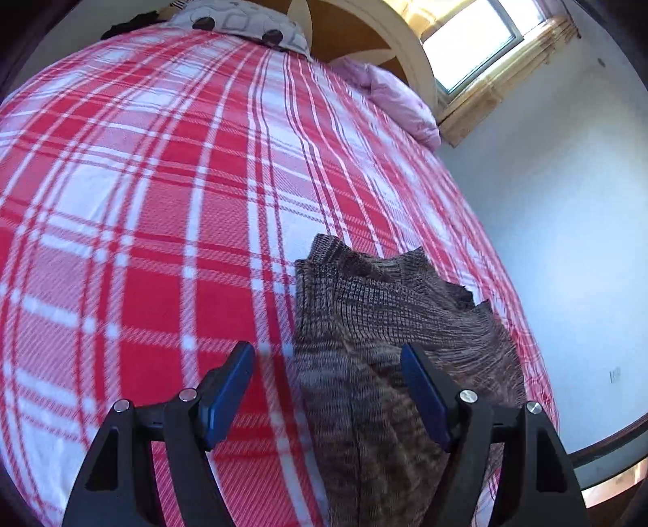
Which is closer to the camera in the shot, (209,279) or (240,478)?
(240,478)

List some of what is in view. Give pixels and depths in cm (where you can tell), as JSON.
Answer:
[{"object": "patterned pillow", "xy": [239, 20]}, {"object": "bed", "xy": [161, 202], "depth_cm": 13.2}]

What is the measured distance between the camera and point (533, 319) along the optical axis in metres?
1.142

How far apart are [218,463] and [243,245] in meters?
0.128

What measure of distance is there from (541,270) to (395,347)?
5.438 ft

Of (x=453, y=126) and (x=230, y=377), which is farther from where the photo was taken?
(x=453, y=126)

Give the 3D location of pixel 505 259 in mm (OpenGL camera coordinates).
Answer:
(1227, 138, -1394)

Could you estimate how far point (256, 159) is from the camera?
208mm

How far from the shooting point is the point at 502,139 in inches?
56.67

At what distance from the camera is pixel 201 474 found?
0.134ft

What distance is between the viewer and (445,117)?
1.282 meters

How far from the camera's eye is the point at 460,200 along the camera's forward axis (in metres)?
0.808

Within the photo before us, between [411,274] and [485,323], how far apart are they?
0.184m

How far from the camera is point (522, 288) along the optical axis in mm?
1244

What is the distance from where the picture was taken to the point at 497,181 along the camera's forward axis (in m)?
1.500

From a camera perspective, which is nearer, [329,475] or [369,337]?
[329,475]

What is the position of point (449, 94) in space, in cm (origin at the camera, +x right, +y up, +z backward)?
(85.7, 127.9, -122.8)

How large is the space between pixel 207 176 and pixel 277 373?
0.149 m
